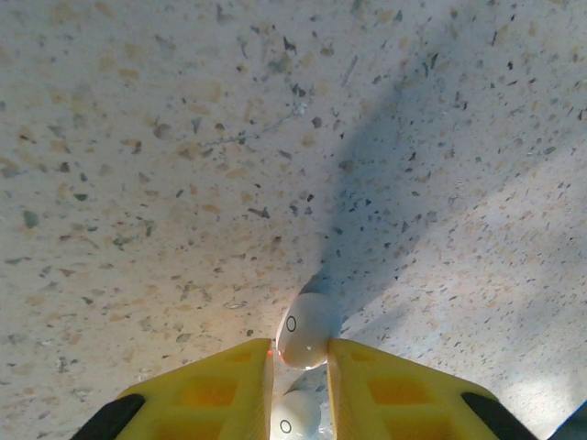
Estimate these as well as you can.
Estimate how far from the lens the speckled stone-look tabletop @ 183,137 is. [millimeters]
64
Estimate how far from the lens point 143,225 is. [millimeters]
70
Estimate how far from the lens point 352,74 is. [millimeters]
71
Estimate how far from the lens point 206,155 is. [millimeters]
68
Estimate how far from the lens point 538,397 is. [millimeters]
259
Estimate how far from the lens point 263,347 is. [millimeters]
83
